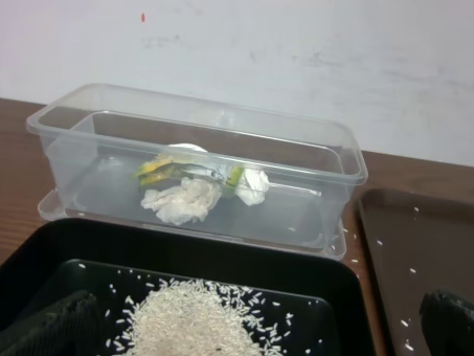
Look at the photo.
[INFO] remaining TCP advance to the black tray @ 297,280: 17 centimeters
[INFO] the black tray @ 297,280 lateral offset from jaws: 4 centimeters to the right
